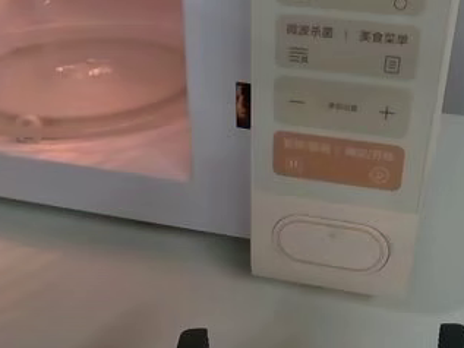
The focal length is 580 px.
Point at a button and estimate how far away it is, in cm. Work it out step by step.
Position in the image: (330, 244)
Edges: (274, 234), (390, 253)
Span in the image = sqrt((390 - 274)^2 + (253 - 234)^2) = 118 px
Physical span: about 5.7 cm
Depth = focal length * physical span / span in the image = 580 * 5.7 / 118 = 28.0 cm
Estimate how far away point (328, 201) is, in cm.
26.9
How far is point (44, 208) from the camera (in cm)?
36.4
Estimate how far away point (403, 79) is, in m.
0.236
